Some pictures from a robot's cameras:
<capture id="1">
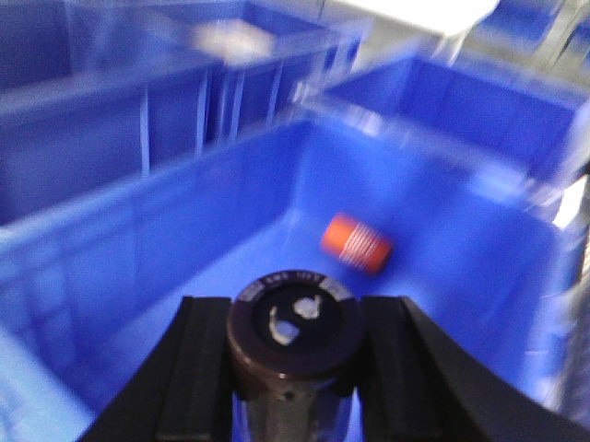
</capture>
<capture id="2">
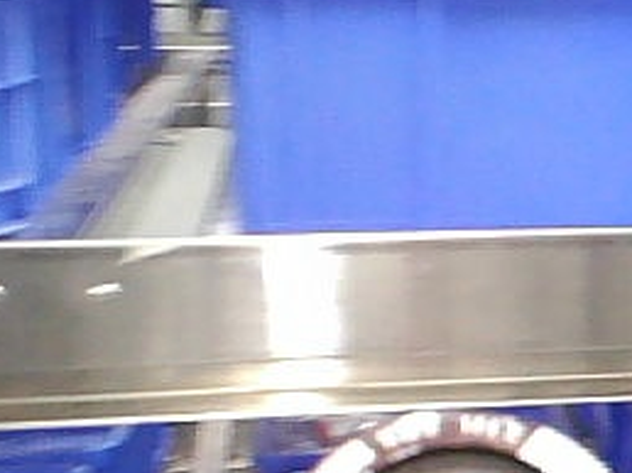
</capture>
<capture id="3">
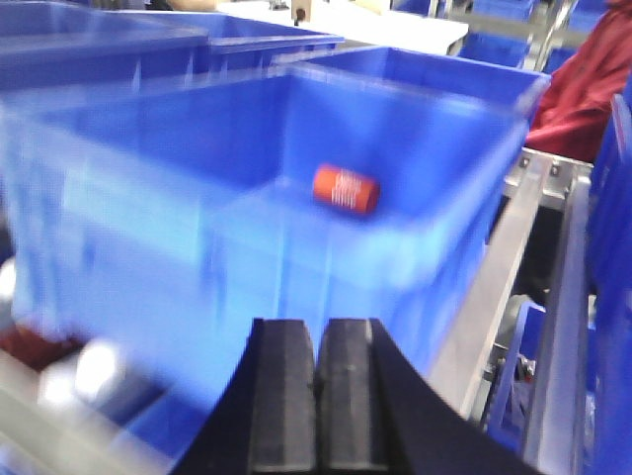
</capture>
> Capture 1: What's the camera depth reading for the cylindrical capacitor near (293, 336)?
94 millimetres
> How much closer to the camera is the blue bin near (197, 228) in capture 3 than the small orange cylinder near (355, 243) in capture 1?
275 millimetres
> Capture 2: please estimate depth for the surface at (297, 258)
634 millimetres
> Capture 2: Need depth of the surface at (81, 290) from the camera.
625 millimetres
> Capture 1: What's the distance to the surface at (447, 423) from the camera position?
73 millimetres
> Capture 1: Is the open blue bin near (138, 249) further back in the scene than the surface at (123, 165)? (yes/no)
no
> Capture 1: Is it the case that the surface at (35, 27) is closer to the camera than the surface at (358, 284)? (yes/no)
no
